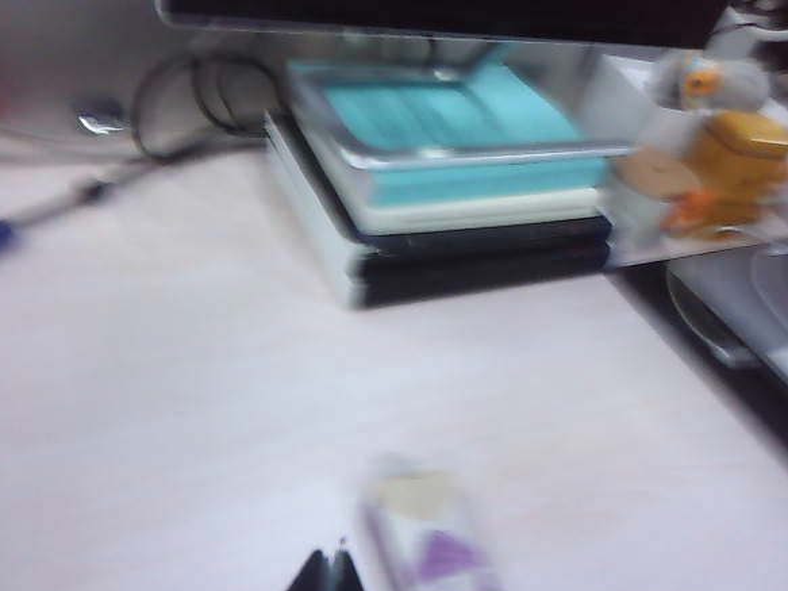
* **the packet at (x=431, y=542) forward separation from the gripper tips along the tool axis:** 7.1 inches
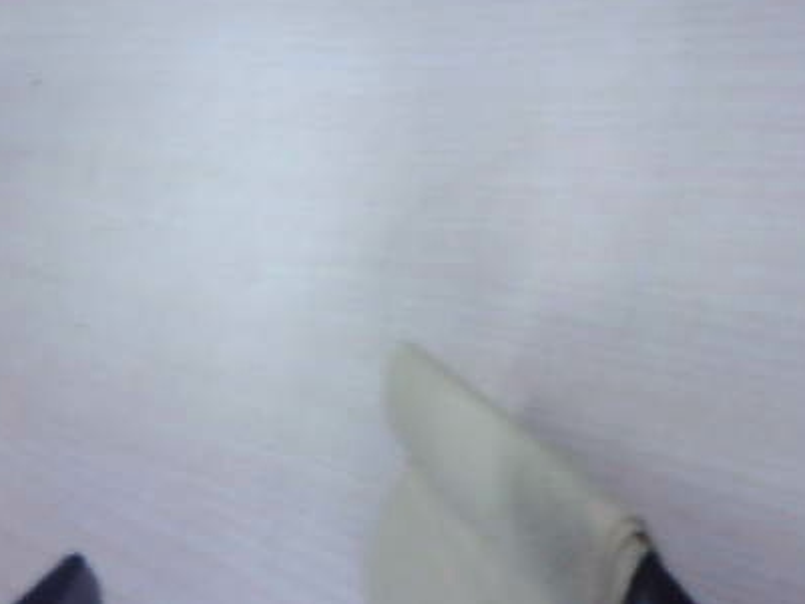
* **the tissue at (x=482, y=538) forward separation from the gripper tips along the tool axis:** 1.7 inches
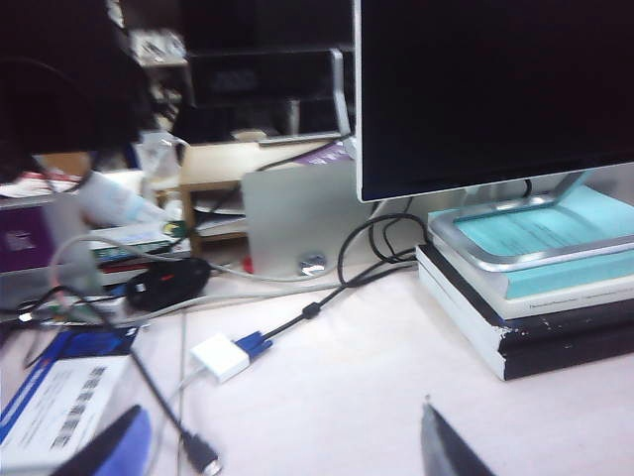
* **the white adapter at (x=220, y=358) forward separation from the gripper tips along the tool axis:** 11.8 inches
